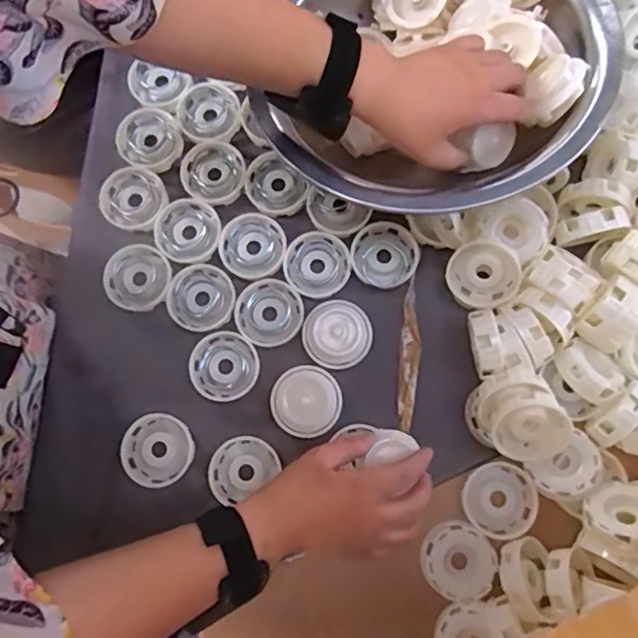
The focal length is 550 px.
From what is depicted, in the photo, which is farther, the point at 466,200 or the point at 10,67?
the point at 466,200

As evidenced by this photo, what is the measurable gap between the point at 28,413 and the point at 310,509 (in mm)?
263

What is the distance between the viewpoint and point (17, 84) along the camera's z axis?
0.312 metres

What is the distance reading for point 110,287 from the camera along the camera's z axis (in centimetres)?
51.1

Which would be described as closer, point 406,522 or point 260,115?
point 406,522

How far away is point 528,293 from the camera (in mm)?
467

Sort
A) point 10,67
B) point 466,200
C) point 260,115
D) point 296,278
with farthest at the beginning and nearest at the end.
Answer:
point 296,278
point 260,115
point 466,200
point 10,67

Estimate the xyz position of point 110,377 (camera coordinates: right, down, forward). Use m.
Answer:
(-0.191, 0.054, 0.503)

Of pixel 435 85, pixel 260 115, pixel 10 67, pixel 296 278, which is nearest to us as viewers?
pixel 10 67

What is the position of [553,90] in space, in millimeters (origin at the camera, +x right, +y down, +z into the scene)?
(180, -175, 420)

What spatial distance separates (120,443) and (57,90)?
299 millimetres

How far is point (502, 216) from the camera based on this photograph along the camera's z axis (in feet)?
1.598

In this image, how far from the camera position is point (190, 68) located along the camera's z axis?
1.137 feet

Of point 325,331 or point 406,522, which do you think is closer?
point 406,522

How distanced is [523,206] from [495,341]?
123mm

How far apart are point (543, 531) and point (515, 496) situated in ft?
0.112

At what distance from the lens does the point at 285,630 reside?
45.2 centimetres

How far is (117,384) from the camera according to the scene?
0.501 metres

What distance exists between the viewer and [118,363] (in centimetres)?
50.7

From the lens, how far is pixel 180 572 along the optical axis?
33.3 cm

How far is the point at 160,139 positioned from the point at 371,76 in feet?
0.865

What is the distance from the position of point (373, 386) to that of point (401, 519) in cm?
13.9

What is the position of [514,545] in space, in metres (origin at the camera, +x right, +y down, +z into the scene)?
(0.158, 0.183, 0.444)
